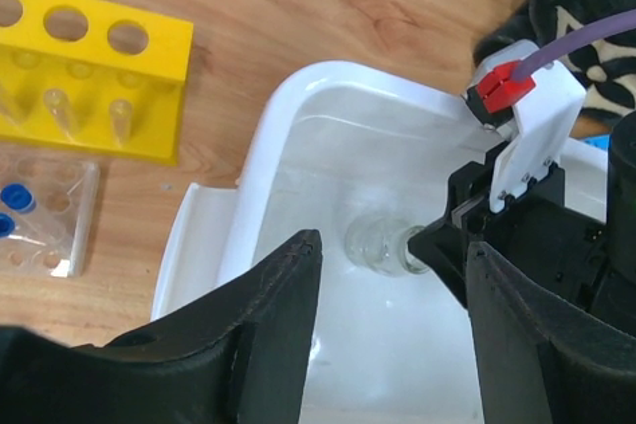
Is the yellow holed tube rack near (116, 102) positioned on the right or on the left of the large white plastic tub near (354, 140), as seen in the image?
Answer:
left
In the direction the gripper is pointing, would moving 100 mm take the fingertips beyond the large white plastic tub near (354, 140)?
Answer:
Nope
